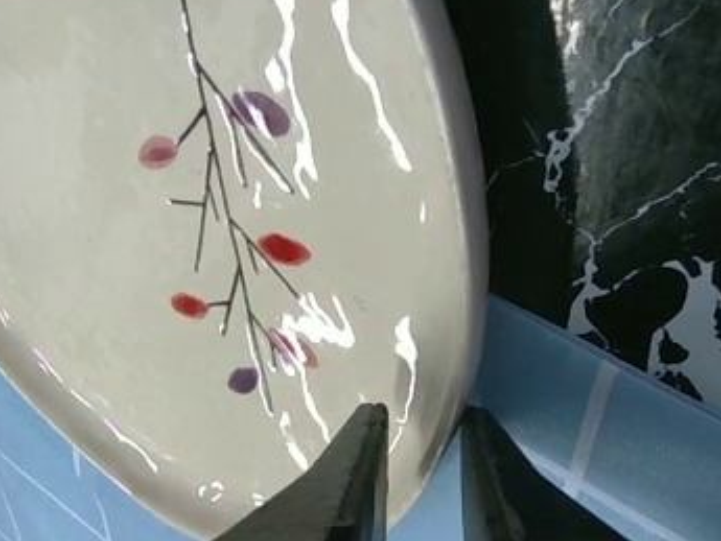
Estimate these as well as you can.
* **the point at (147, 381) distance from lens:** 215 millimeters
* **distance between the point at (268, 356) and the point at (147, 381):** 54 millimeters
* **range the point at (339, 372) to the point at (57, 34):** 90 millimeters
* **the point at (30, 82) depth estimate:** 188 millimeters
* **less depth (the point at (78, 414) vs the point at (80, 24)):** the point at (80, 24)
